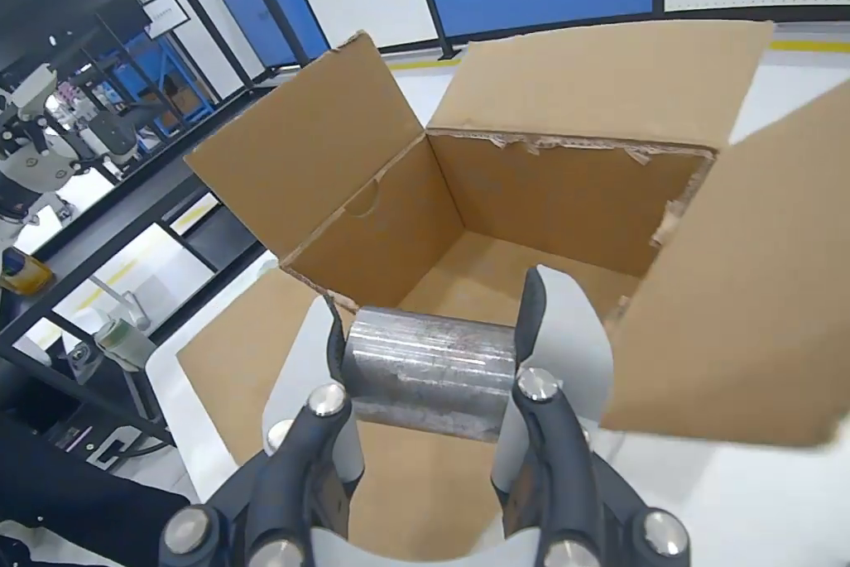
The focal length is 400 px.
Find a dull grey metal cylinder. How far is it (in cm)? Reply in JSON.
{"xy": [426, 374], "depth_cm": 11.2}
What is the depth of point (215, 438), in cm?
48.0
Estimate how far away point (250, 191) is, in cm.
37.5
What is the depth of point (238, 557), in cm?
6.8
